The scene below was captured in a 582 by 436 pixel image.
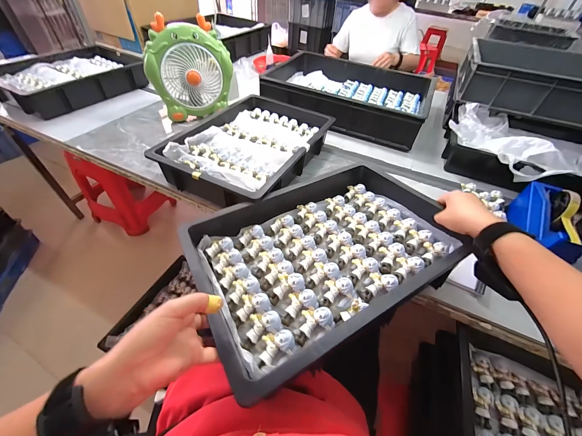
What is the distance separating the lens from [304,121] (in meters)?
0.781

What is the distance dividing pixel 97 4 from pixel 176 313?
69.64 inches

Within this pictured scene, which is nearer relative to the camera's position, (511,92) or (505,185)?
(505,185)

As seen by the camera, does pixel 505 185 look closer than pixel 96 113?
Yes

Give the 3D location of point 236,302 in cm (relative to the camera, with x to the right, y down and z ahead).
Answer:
(-8.2, 12.9, 37.7)

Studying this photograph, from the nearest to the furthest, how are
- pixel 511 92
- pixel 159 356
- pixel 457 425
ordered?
pixel 159 356, pixel 457 425, pixel 511 92

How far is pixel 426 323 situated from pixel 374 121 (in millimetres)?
663

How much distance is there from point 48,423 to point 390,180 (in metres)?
0.592

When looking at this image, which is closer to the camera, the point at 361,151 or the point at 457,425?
the point at 457,425

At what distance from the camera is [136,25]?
1261 mm

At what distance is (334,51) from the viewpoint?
4.345ft

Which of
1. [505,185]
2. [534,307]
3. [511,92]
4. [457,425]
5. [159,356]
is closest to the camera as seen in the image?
[159,356]

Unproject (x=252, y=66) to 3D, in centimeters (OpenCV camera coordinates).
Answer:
(-18.9, -74.5, 122.1)

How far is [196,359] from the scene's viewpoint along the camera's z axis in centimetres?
26.5

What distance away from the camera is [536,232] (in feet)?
1.647

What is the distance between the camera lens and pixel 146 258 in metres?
1.946

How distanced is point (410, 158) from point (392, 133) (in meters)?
0.103

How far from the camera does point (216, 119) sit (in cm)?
70.8

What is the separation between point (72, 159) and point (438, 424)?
1.925 meters

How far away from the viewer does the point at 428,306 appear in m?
0.475

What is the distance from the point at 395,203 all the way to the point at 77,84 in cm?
114.0

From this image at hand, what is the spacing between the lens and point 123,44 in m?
1.381

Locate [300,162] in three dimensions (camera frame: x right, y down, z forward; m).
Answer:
(0.025, -0.148, 0.664)
